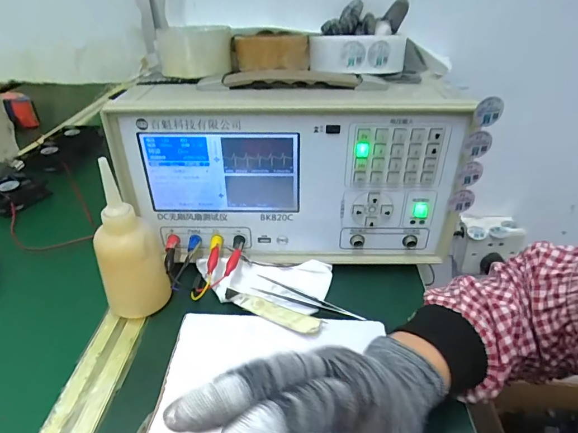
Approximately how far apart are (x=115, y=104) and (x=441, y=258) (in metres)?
0.376

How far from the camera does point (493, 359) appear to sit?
29.7 cm

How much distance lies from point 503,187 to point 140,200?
1.690ft

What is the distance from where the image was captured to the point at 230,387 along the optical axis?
0.560 feet

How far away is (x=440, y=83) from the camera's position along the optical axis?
420mm

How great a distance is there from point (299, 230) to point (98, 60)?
14.58 inches

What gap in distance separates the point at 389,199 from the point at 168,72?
275 millimetres

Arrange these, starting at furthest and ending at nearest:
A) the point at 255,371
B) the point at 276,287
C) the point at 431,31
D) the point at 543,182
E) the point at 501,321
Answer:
1. the point at 543,182
2. the point at 431,31
3. the point at 276,287
4. the point at 501,321
5. the point at 255,371

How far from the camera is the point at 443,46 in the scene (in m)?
0.540

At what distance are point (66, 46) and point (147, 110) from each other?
0.263 metres

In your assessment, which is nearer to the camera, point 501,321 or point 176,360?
point 501,321

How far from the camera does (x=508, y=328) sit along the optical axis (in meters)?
0.306

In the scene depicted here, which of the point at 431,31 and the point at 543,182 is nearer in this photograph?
the point at 431,31

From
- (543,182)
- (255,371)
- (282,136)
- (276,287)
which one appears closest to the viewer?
(255,371)

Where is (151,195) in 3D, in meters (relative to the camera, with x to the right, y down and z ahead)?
(-0.147, -0.023, 0.415)

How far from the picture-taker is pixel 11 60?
1.741ft

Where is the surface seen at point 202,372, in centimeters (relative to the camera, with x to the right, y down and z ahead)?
(-7.4, 13.5, 33.5)

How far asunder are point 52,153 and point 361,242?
0.586 meters

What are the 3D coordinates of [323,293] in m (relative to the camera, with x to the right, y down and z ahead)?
(0.038, 0.085, 0.426)

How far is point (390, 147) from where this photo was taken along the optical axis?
38.2cm

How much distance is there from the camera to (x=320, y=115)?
1.184 feet

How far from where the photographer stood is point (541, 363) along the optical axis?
327 millimetres

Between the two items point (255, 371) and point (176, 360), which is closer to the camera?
point (255, 371)
